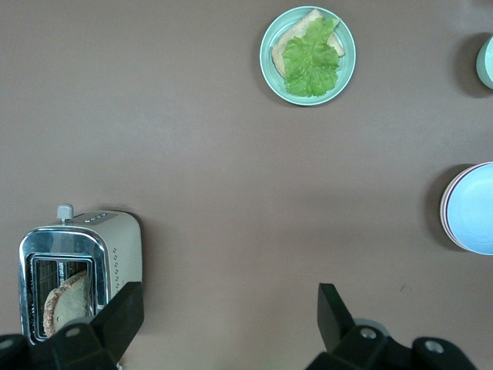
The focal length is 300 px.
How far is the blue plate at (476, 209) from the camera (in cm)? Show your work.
Actual size: about 16.9 cm
Edge pixels: (469, 172), (469, 250)
Size in pixels = 250 - 172 = 78 px
Distance = focal length * actual size / size in pixels = 300 * 16.9 / 78 = 65.0 cm
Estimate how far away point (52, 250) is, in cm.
49.9
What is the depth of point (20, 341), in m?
0.101
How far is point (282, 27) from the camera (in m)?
0.625
